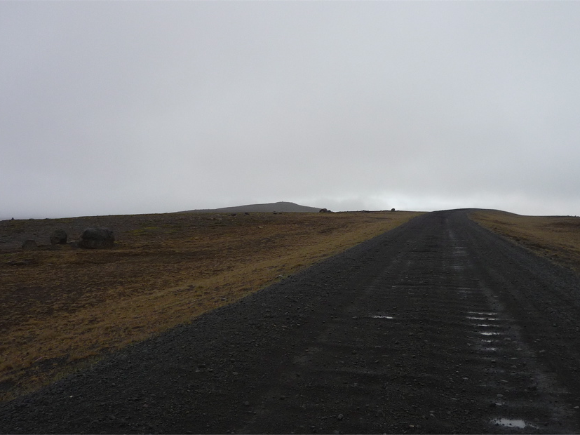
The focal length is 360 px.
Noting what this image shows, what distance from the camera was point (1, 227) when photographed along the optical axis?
130ft

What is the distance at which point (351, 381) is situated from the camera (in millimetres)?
4839

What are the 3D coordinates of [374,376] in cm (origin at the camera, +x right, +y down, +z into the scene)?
(118, 220, 495)

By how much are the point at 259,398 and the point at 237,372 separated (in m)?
0.81

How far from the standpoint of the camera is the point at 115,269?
21813 millimetres

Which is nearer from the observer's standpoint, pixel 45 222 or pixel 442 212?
pixel 45 222

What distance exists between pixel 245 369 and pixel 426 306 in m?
4.76

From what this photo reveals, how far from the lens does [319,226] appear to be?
4410cm

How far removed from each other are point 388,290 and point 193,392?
254 inches

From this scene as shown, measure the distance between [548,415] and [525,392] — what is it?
1.62 ft

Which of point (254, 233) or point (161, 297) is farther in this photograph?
point (254, 233)

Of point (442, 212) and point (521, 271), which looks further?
point (442, 212)

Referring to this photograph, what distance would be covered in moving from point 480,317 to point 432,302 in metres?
1.31

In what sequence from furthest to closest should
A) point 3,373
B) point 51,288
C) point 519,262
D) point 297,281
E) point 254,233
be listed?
point 254,233 > point 51,288 > point 519,262 > point 297,281 > point 3,373

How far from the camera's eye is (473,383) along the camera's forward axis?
469cm

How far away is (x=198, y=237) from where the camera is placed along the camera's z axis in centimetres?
3690

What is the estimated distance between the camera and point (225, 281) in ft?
48.5

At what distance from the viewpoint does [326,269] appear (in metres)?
12.9

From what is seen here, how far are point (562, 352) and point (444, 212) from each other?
62959 mm

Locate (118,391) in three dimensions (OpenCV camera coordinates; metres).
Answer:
(-2.29, 2.32, 4.87)

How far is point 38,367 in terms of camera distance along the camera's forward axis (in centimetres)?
793

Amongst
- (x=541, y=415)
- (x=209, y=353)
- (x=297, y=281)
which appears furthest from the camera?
(x=297, y=281)

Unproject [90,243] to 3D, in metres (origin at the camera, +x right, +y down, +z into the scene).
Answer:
(-15.82, 2.07, 29.14)
